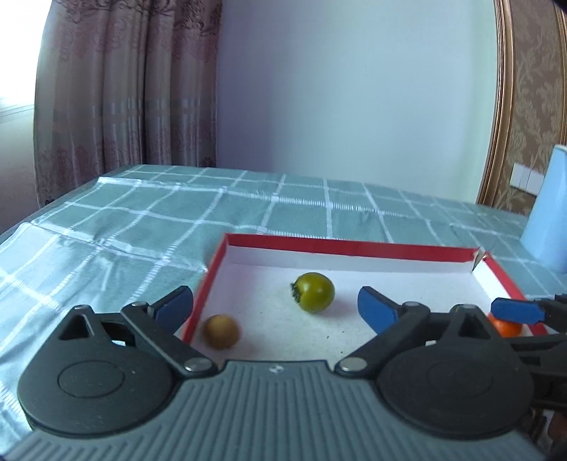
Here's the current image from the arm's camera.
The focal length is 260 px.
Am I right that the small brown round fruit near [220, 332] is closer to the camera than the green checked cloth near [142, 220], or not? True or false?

true

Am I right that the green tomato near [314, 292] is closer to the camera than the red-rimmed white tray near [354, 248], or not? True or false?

true

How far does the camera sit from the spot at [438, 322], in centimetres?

about 8.2 centimetres

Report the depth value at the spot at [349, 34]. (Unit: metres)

about 0.833 metres

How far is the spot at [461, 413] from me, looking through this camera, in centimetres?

about 3.5 centimetres

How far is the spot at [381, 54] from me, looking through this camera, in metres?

about 0.822 metres

